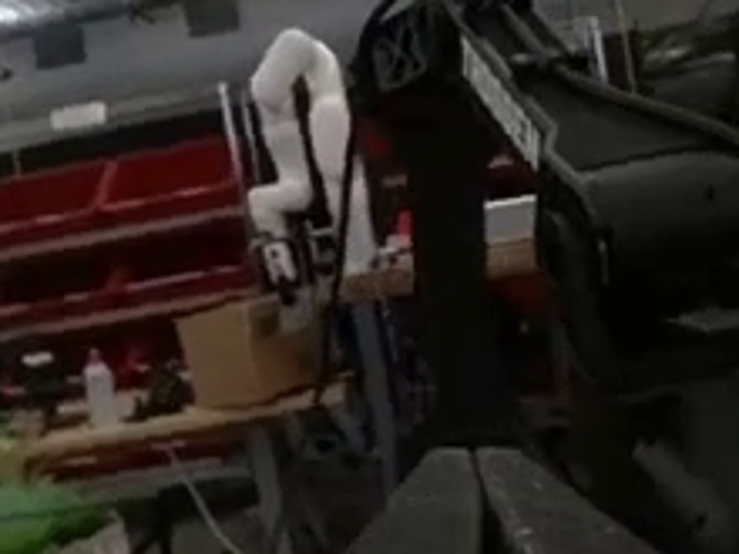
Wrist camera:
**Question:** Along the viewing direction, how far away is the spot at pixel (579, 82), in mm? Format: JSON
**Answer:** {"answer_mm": 454}

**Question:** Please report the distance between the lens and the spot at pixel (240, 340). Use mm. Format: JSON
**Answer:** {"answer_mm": 2470}

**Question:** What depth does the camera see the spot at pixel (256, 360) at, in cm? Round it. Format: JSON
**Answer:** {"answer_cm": 246}

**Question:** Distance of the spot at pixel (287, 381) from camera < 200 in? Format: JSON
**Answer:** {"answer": true}

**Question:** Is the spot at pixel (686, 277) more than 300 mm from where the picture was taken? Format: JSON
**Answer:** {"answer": true}

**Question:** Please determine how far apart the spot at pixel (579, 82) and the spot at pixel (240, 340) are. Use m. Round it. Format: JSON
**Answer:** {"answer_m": 2.06}

